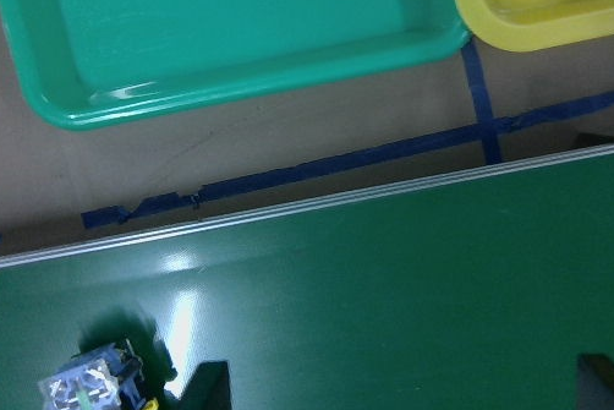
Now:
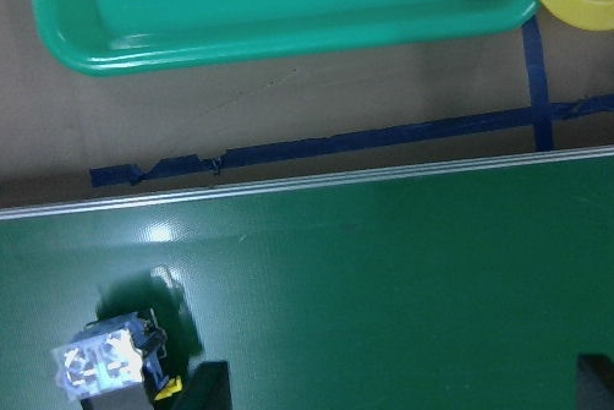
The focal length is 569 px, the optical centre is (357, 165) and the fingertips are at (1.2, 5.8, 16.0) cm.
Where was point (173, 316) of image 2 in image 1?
[147, 344]
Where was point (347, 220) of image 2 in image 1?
[306, 245]
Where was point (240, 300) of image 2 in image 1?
[208, 325]
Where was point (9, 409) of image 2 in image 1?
out of view
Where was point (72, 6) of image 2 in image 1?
[53, 69]
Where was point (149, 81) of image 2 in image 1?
[128, 130]
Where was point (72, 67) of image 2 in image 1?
[56, 125]
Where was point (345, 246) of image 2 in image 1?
[306, 269]
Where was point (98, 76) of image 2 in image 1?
[81, 130]
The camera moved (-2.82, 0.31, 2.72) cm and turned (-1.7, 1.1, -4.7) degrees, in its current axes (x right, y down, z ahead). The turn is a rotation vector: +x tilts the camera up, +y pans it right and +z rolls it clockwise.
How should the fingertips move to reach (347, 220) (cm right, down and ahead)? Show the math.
Same point in image 1: (306, 245)
Lens distortion: small
Corrected for the turn = (306, 245) rotated by (1.7, -1.1, 4.7) degrees = (289, 223)
Disparity in x = 289 - 347 = -58 px
Pixels from centre = 289 - 357 = -68 px
Depth = (focal length * move right - pixels from centre * move ahead) / disparity = (569 * (-2.82) - (-68) * 2.72) / (-58) = (-1604.58 - (-184.96)) / (-58) = -1419.62 / (-58) = 24.5 cm
Right of the camera = (x - centre x) * depth / focal length = (347 - 357) * 24.5 / 569 = -0.4 cm
Down from the camera = (y - centre y) * depth / focal length = (220 - 165) * 24.5 / 569 = 2.4 cm
From the fingertips = (right, down, depth) - fingertips = (-0.4, 2.4, 24.5) - (1.2, 5.8, 16.0) = (-1.6, -3.4, 8.5) cm
Would the fingertips close on that exact spot? no
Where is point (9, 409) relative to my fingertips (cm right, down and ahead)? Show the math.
Same point in image 1: out of view, so can't triangulate
Depth by eye ≈ 25.5 cm
Right of the camera = (x - centre x) * depth / focal length = (9 - 357) * 25.5 / 569 = -15.6 cm
Down from the camera = (y - centre y) * depth / focal length = (409 - 165) * 25.5 / 569 = 10.9 cm
From the fingertips = (right, down, depth) - fingertips = (-15.6, 10.9, 25.5) - (1.2, 5.8, 16.0) = (-16.8, 5.1, 9.5) cm
Would the fingertips close on that exact spot? no
